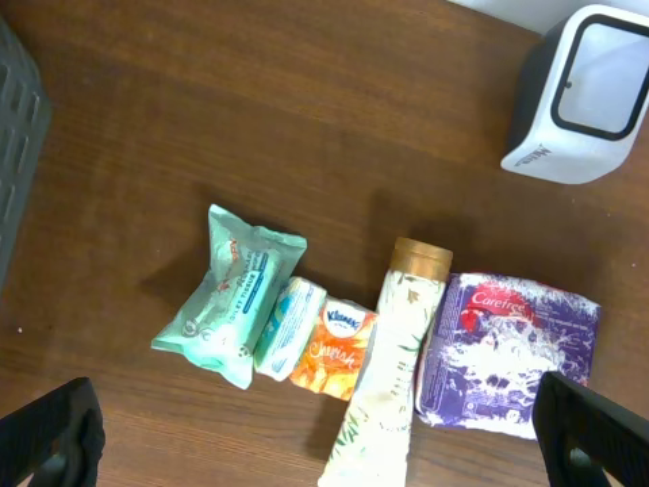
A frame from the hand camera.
What's the biggest dimension of the orange packet? Use cm.
Answer: ~7.4 cm
